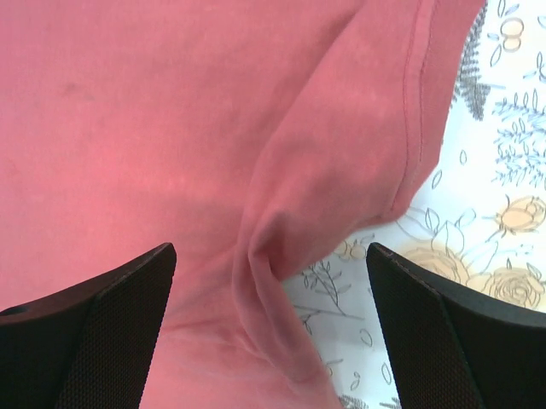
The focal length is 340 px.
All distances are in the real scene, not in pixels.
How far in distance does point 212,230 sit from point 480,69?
15.3cm

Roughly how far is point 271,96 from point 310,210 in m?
0.07

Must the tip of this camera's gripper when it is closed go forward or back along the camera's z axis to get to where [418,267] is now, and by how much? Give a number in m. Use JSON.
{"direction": "back", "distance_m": 0.035}

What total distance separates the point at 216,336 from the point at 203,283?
0.114ft

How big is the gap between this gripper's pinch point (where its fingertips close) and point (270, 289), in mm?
20

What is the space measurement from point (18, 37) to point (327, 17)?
175 mm

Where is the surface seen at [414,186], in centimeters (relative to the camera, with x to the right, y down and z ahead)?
(6.3, -1.0, 14.9)

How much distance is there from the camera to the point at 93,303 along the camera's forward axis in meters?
0.08

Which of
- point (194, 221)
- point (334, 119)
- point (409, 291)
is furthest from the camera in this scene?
point (194, 221)

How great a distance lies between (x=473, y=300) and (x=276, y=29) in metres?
0.14

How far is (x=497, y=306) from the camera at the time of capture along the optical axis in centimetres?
8.0

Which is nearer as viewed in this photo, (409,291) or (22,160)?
(409,291)

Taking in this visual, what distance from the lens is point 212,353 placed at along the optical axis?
8.13 inches

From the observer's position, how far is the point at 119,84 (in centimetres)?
18.4

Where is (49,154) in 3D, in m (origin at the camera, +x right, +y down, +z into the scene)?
(-0.136, -0.033, 0.201)

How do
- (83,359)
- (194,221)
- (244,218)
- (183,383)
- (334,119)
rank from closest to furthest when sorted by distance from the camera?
(83,359), (334,119), (244,218), (194,221), (183,383)

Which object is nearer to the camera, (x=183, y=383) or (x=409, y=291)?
(x=409, y=291)

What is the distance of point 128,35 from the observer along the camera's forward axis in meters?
0.18

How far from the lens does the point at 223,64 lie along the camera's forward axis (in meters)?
0.17

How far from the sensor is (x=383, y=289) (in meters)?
0.13

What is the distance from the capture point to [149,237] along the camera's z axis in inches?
7.84

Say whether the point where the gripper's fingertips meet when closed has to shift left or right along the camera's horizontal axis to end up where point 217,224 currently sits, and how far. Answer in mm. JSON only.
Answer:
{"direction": "left", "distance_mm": 30}

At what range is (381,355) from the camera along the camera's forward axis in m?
0.18

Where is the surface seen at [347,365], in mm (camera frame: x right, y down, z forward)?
(43, 90, 191)

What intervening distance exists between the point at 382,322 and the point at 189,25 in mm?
167

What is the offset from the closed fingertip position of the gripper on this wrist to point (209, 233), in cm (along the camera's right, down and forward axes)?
(-3.5, -0.5, 4.2)

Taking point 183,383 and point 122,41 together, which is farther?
point 183,383
